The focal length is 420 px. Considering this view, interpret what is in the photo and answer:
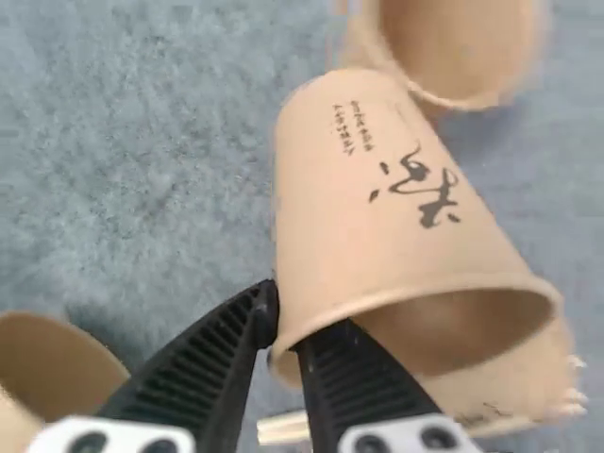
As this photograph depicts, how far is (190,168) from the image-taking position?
221 millimetres

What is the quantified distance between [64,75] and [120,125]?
0.035 metres

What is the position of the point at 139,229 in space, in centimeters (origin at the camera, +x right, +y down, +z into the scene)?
(-8.7, 0.1, 21.5)

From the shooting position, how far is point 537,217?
0.254 m

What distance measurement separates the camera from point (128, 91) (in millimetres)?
216

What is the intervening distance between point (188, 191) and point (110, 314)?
0.236 ft

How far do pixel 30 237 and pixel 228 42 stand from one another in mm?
139

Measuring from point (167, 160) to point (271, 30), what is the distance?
0.295 feet

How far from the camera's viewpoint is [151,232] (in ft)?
0.710

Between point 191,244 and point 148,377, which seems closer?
point 148,377

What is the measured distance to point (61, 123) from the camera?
210mm

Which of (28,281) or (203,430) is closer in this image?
(203,430)

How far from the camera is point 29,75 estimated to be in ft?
0.682

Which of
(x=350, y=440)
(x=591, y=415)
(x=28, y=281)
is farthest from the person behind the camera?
(x=591, y=415)

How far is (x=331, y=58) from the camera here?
23.8cm

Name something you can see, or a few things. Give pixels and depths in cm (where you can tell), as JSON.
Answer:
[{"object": "chopstick", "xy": [284, 432], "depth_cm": 21.7}, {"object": "paper cup", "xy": [396, 216]}]

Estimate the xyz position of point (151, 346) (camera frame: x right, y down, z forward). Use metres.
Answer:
(-0.080, 0.060, 0.214)

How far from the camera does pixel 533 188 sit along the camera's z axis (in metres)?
0.255
